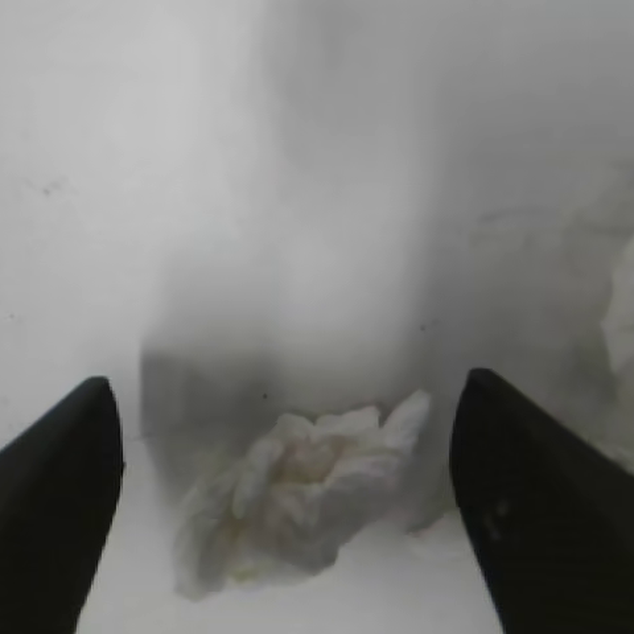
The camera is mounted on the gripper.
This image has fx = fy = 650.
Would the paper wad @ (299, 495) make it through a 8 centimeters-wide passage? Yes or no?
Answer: Yes.
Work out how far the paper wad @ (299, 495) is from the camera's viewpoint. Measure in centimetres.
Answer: 12.7 centimeters.
